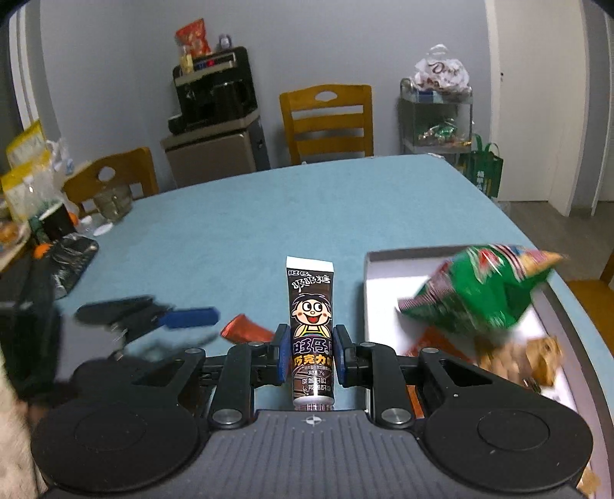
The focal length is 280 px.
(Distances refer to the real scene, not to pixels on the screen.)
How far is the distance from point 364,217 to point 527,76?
195.0 cm

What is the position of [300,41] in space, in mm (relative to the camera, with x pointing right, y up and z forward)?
(-81, 1138, 1141)

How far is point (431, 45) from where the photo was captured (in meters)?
1.114

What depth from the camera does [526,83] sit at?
1230mm

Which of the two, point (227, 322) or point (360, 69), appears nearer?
point (227, 322)

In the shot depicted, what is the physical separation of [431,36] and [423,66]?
29.1 centimetres

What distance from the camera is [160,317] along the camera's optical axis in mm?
229

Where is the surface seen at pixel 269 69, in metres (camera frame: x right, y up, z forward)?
(-0.247, 1.016, 1.235)

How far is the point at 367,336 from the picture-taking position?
24.0cm

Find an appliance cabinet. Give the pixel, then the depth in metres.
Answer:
(215, 127), 1.091 metres

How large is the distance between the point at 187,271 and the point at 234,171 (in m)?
0.930

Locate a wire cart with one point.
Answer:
(438, 115)

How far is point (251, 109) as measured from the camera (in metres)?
1.298

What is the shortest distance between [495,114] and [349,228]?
1629mm

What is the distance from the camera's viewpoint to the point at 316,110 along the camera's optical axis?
1.348 meters

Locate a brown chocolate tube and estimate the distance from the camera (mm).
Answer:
(311, 319), 146 mm

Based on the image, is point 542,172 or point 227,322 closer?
point 227,322

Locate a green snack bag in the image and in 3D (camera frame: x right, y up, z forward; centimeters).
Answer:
(480, 292), at (11.9, -2.1, 18.2)

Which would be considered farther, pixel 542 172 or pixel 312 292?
pixel 542 172

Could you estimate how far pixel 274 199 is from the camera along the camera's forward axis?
53.6 cm

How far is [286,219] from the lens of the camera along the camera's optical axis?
0.464 meters
